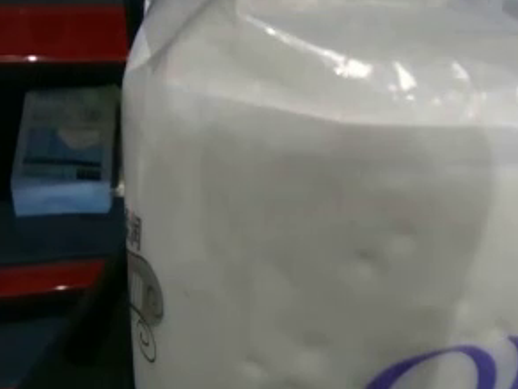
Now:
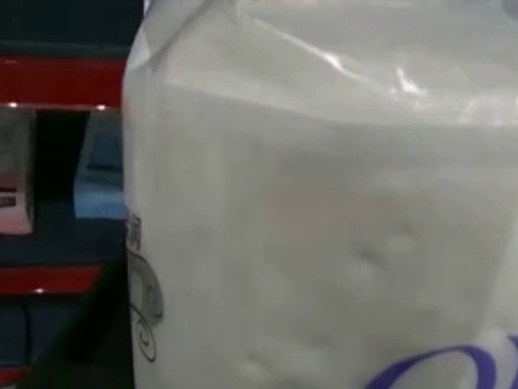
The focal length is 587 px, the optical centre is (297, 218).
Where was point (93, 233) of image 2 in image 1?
[39, 231]
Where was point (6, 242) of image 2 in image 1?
out of view
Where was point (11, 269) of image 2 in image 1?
out of view
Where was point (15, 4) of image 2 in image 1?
out of view
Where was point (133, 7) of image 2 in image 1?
out of view
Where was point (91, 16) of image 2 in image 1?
out of view
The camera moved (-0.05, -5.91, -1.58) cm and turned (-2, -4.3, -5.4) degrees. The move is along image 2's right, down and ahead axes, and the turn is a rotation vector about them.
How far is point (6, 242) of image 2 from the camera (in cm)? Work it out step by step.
In image 1: out of view, so can't triangulate
Depth by eye ~ 75.4 cm
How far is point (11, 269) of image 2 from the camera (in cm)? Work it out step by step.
In image 1: out of view, so can't triangulate
Depth by eye ~ 74.7 cm
